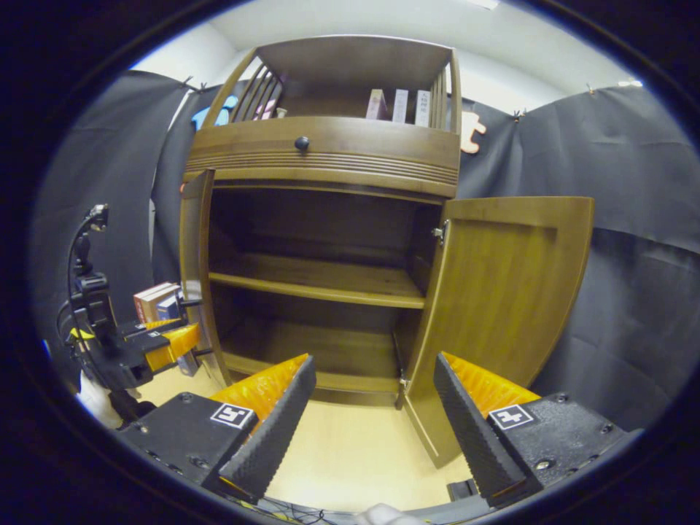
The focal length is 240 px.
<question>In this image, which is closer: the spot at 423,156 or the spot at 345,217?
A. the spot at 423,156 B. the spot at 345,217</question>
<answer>A</answer>
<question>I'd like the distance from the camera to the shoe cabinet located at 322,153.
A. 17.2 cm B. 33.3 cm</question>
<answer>B</answer>
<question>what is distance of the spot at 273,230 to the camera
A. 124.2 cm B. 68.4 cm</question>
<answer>B</answer>
